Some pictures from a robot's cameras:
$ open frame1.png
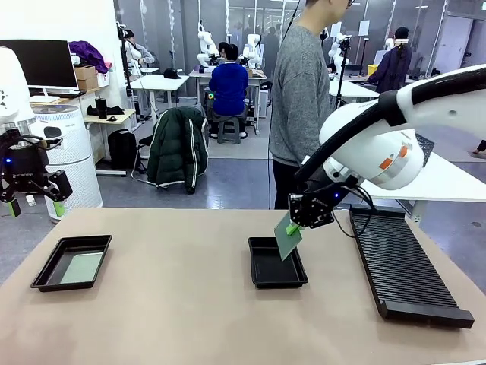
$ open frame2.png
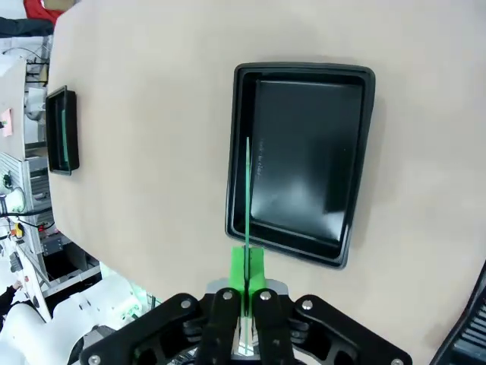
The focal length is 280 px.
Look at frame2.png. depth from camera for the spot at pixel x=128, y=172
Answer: approx. 42.3 centimeters
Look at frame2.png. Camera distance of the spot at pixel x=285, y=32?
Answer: approx. 25.7 centimeters
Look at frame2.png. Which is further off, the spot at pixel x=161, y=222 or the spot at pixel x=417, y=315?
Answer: the spot at pixel x=161, y=222
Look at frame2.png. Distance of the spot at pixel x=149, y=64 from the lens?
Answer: approx. 35.7 centimeters
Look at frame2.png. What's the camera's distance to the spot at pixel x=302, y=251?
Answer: approx. 26.8 centimeters
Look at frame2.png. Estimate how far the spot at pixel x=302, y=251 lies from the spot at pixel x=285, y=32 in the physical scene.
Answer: approx. 23.2 centimeters
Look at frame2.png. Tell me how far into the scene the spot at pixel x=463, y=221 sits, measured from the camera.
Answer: approx. 20.4 centimeters
